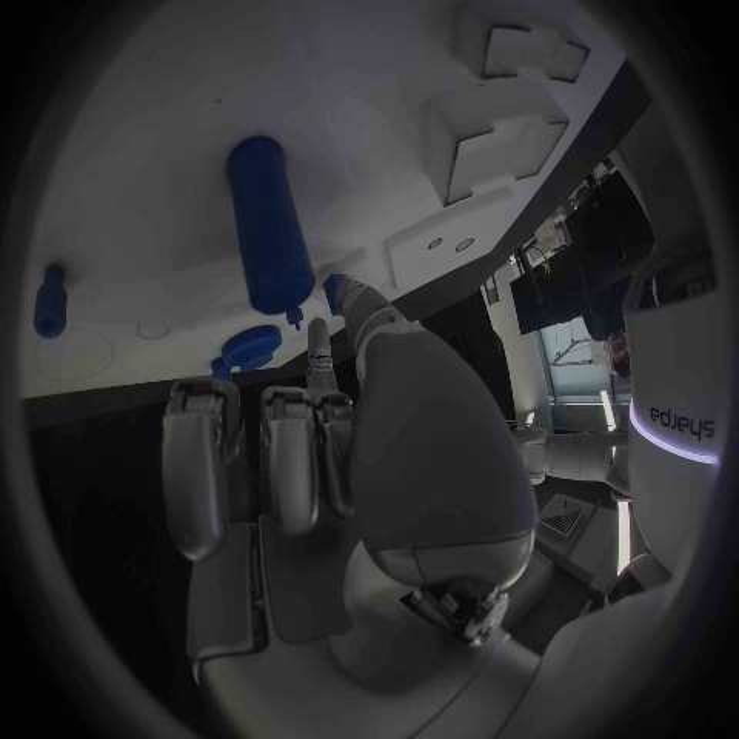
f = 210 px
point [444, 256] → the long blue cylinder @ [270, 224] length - 19.9 centimeters
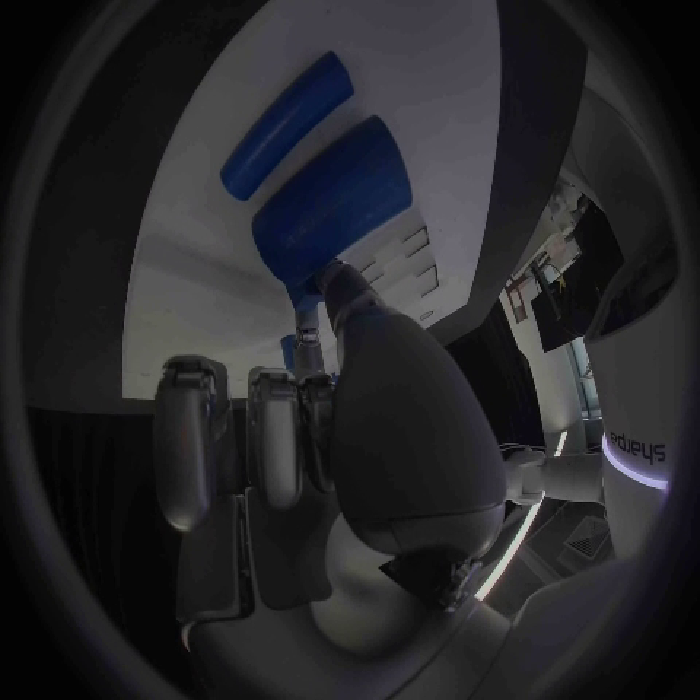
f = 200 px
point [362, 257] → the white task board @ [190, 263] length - 10.2 centimeters
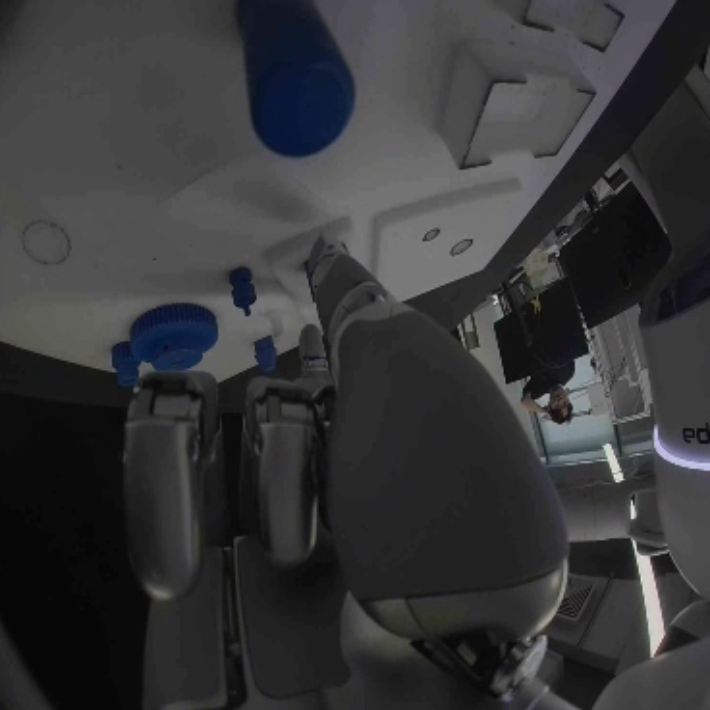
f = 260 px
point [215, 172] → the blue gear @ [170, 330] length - 9.3 centimeters
